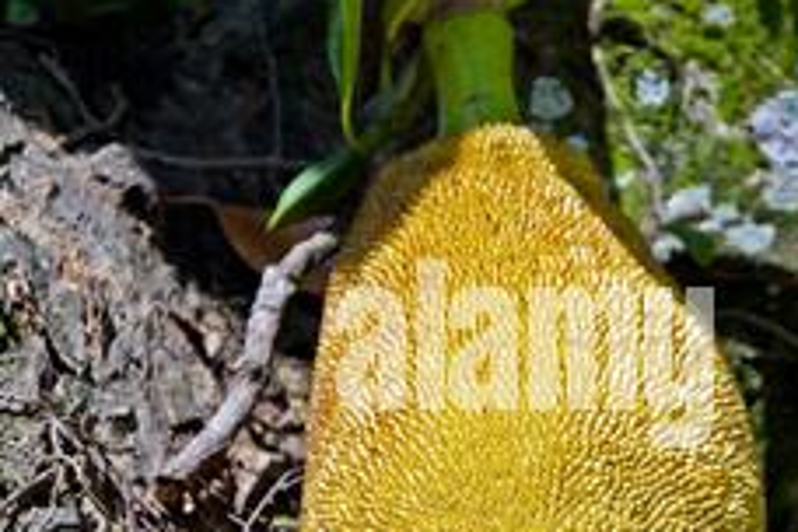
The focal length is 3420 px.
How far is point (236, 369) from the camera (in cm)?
133.3
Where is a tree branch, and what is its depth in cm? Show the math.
Location: (250, 358)
Edge pixels: (187, 481), (323, 232)
Apparent size = √((323 - 187)² + (481 - 232)²) = 284 px
Physical size ≈ 11.0 cm
Depth = focal length · physical size / apparent size = 3420 · 11.0 / 284 = 132.5 cm
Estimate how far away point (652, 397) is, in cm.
119.3
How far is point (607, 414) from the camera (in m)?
1.179
